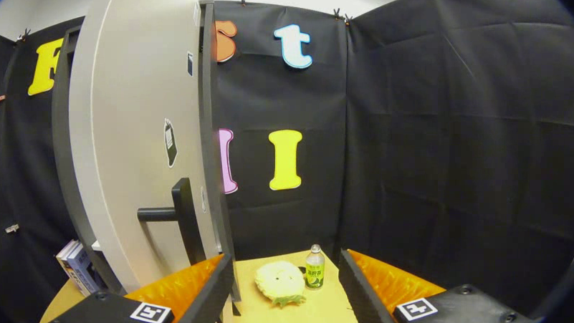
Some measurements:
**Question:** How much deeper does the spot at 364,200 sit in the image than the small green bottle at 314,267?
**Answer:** My estimate is 0.417 m.

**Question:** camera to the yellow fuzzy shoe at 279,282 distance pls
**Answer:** I'd estimate 0.625 m.

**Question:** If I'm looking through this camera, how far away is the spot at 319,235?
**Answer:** I'd say 1.131 m.

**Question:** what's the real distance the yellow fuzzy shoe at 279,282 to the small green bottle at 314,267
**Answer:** I'd say 0.120 m.

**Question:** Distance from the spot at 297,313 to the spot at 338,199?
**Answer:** Close to 0.686 m.

